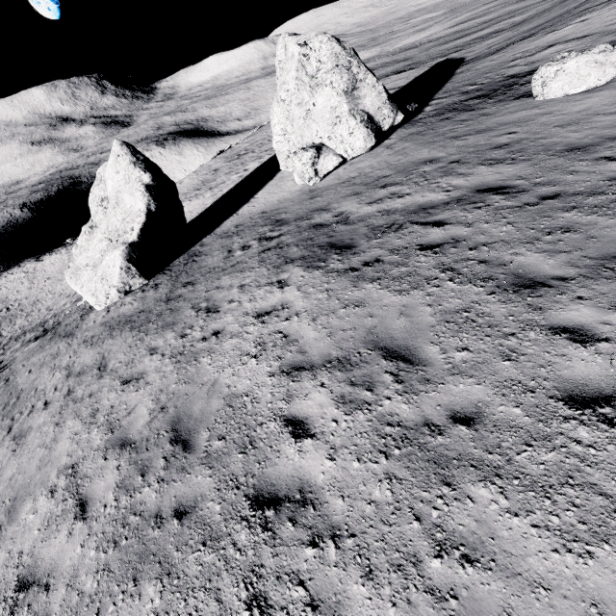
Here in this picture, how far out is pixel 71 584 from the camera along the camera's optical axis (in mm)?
4297

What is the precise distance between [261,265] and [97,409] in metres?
5.85

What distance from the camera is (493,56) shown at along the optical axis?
24203mm

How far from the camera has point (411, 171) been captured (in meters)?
11.0

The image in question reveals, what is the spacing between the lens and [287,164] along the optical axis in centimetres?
1708

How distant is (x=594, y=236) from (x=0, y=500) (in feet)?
43.1

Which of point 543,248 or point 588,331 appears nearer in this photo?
point 588,331

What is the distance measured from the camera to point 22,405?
1042 cm

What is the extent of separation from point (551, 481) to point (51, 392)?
13022 millimetres

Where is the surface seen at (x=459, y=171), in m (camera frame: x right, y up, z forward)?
(4.65, 4.17, 9.44)

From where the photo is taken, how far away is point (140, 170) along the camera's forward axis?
1485cm

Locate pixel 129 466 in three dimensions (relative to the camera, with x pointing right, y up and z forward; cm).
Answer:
(-324, -287, 559)

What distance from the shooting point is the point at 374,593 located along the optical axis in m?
2.99

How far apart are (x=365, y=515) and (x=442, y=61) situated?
1904 inches

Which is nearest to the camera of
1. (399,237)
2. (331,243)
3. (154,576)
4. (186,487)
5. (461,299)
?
(154,576)

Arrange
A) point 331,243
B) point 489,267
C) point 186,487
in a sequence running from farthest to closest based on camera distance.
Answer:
point 331,243, point 489,267, point 186,487

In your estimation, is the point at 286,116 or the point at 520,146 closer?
the point at 520,146

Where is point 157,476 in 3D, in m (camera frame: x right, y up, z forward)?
(-2.51, -2.82, 5.14)

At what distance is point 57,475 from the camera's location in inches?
253

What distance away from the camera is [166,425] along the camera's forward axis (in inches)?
237

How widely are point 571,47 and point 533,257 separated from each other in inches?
767

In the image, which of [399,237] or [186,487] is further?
[399,237]

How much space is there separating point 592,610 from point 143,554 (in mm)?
4927
